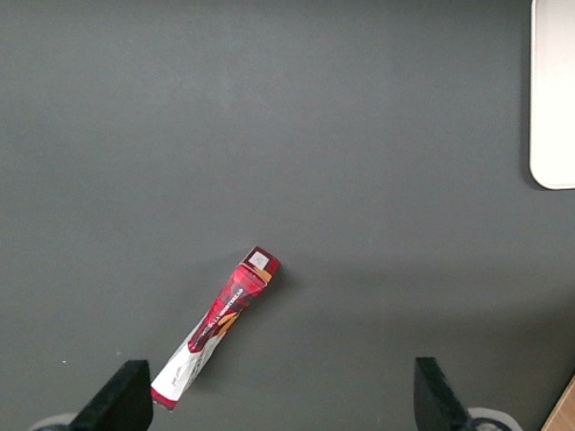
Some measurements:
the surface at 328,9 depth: 57.8 centimetres
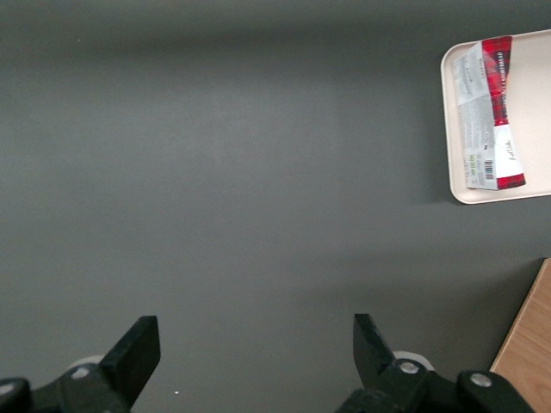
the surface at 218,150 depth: 60.4 centimetres
